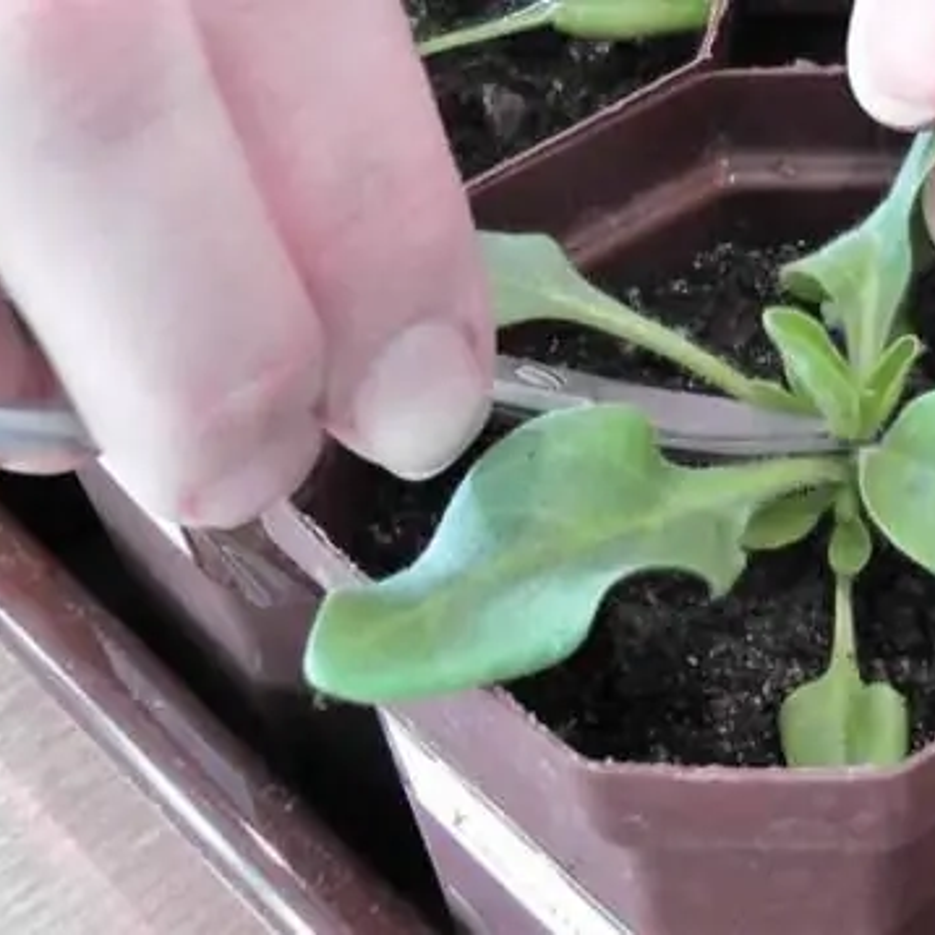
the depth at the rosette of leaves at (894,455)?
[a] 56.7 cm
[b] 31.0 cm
b
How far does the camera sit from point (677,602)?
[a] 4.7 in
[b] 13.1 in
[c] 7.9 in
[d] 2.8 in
b
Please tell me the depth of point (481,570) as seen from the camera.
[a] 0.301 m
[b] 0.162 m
a
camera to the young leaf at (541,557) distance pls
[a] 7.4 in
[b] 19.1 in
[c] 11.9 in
c
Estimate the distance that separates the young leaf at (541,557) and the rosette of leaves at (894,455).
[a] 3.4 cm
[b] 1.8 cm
a
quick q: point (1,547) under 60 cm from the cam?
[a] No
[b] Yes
b
